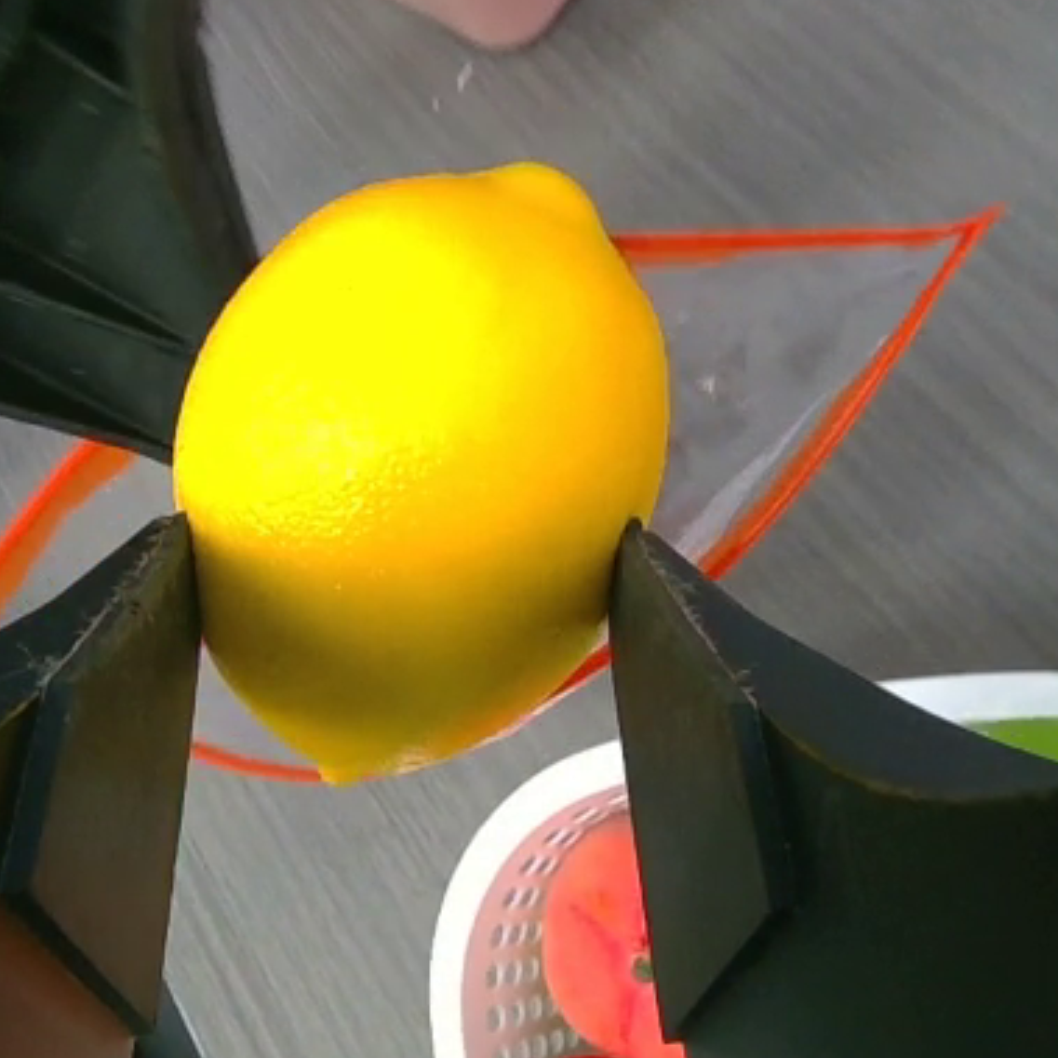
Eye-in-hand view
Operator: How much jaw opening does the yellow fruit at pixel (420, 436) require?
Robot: Roughly 6.0 cm.
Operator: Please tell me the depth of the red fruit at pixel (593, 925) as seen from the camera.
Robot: 31.7 cm from the camera.
